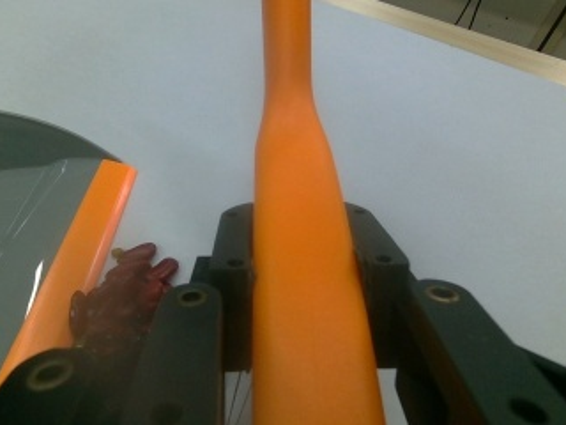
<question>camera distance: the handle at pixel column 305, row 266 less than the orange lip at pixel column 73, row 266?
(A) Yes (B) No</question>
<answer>A</answer>
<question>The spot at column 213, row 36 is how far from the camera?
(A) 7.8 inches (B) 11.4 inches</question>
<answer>B</answer>
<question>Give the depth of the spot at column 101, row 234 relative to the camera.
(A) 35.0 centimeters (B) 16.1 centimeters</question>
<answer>B</answer>
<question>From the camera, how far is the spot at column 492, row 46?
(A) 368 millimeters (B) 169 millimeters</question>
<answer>A</answer>
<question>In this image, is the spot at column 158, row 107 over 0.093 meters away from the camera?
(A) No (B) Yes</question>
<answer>B</answer>
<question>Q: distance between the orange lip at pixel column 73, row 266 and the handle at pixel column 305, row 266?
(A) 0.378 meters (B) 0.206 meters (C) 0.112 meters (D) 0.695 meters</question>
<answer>C</answer>
